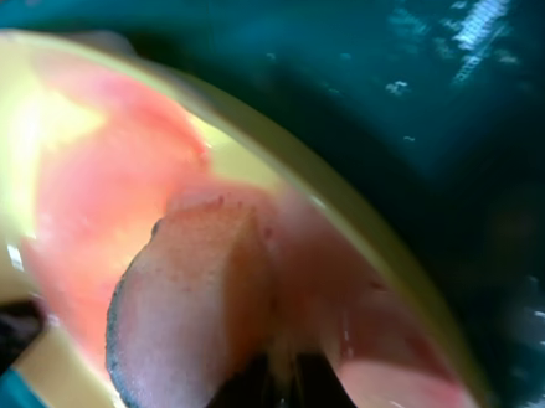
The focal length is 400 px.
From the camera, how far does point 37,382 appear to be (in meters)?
0.18

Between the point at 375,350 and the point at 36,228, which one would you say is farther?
the point at 36,228

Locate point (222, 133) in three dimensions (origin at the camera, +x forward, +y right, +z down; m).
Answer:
(0.086, -0.010, -0.015)

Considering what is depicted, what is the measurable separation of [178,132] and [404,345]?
68 millimetres

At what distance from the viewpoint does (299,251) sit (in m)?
0.09

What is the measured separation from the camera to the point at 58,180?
124 mm

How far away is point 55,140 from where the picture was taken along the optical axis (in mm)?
115

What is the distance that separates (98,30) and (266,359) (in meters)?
0.08

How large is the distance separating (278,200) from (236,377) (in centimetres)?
3.6

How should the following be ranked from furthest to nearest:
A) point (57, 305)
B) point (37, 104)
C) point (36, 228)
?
point (57, 305), point (36, 228), point (37, 104)

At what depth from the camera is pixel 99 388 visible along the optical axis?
0.19 metres

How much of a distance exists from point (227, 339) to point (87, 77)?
0.07m

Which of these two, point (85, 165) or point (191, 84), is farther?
point (85, 165)

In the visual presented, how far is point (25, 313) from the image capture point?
16.9 centimetres

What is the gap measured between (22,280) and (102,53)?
12.2 cm

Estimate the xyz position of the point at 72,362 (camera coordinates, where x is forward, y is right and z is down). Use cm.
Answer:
(18.9, -9.2, 7.4)

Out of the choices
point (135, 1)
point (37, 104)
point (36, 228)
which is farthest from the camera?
point (36, 228)

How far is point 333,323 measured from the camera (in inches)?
3.65

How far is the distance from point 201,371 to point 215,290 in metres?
0.02

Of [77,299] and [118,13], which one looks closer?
[118,13]

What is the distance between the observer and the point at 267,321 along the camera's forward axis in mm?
87

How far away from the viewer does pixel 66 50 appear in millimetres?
94

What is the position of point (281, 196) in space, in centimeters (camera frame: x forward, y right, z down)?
(8.6, 0.2, -0.2)
